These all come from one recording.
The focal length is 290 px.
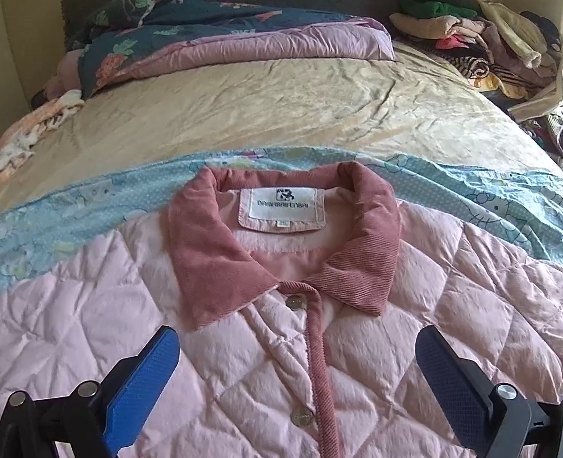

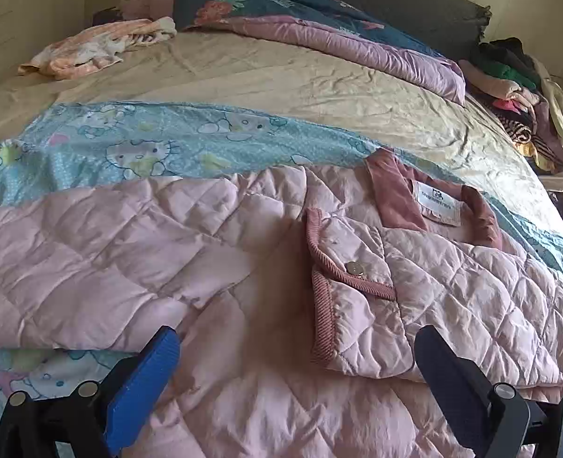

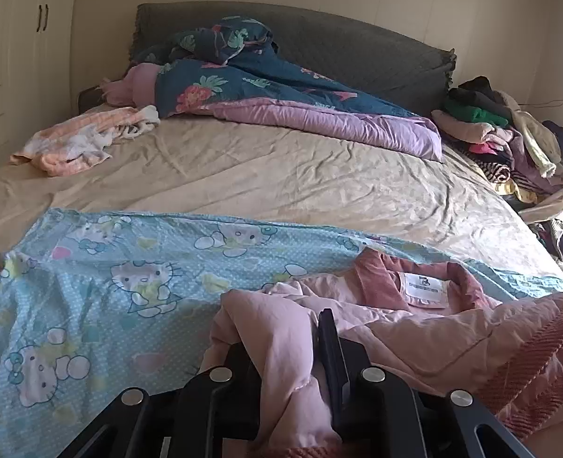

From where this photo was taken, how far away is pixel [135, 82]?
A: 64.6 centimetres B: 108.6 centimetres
B
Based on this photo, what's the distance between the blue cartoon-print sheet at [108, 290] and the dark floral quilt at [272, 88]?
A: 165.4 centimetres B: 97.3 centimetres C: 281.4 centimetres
B
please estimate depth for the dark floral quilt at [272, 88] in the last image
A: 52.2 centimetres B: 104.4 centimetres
B
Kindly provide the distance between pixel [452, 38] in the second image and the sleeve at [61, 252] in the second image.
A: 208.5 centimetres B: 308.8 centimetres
A
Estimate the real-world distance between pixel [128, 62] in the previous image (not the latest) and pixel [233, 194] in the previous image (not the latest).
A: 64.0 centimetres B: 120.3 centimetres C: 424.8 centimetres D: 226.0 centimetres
A
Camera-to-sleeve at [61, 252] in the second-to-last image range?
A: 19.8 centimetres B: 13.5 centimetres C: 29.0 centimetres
A
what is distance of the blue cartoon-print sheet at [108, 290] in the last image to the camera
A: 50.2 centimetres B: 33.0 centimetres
B
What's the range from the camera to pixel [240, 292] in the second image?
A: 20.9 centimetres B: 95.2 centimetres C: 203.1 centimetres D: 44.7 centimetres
A
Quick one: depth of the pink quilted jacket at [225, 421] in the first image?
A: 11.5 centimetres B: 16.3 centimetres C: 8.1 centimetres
B
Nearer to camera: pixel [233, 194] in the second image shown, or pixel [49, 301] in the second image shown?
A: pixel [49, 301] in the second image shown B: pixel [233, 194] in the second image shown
A
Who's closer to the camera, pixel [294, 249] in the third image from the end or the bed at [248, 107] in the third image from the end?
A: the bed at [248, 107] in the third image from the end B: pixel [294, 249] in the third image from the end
B
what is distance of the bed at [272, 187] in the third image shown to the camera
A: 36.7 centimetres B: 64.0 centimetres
B
